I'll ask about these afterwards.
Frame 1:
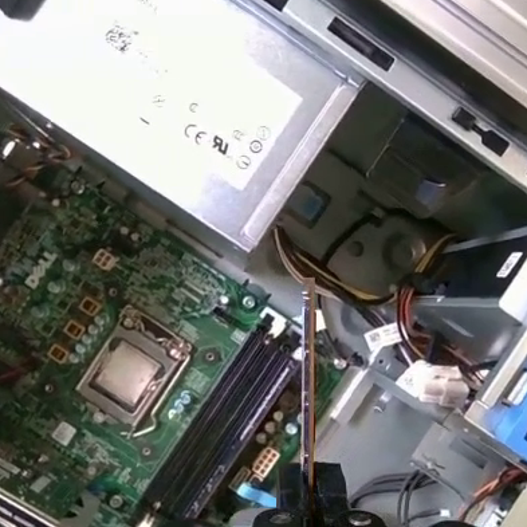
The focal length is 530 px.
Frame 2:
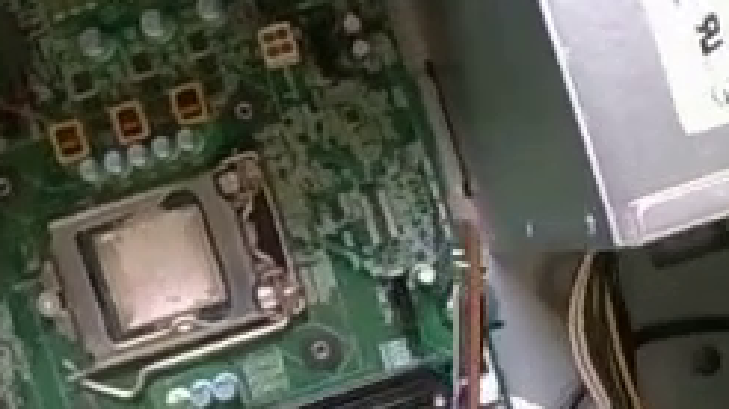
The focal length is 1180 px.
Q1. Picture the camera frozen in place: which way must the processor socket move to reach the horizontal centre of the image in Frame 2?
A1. Right

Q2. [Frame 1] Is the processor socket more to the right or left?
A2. Left

